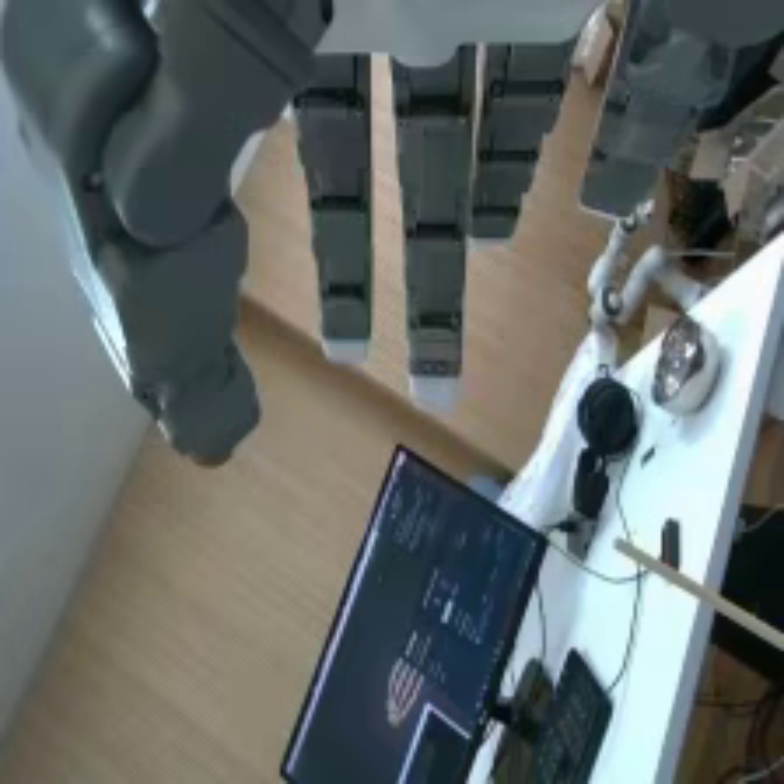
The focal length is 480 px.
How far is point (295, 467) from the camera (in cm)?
262.4
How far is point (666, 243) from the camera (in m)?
2.862
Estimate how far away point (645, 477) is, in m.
0.795
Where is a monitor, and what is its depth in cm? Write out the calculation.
Pixel: (407, 684)
Endpoints: (337, 612), (501, 671)
Size in pixels = sqrt((501 - 337)^2 + (671 - 612)^2) = 174 px
True size: about 32.5 cm
Depth = focal length * true size / size in pixels = 480 * 32.5 / 174 = 89.7 cm
